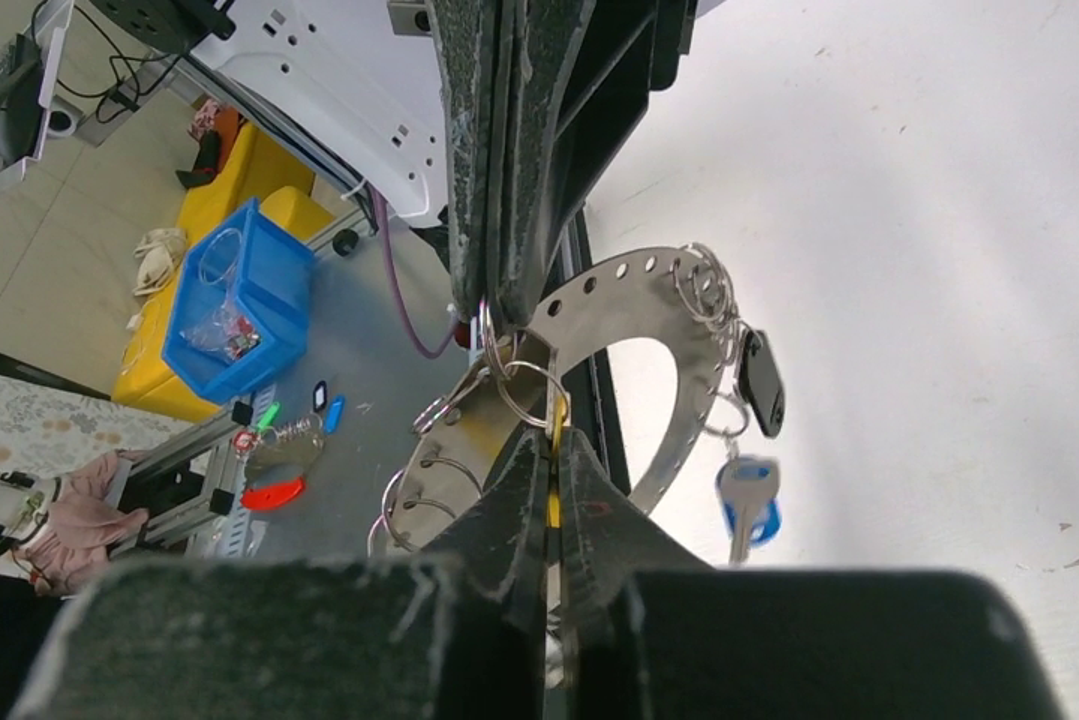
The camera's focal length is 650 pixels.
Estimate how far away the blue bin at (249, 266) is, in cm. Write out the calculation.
True size ~ 24.5 cm
Edges: (176, 372), (303, 245)
Size in pixels = sqrt((303 - 176)**2 + (372 - 245)**2) = 180 px
Distance = focal length * true size / size in pixels = 650 * 24.5 / 180 = 88.5 cm
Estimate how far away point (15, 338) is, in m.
2.270
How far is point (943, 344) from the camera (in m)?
0.397
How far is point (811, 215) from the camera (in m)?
0.497
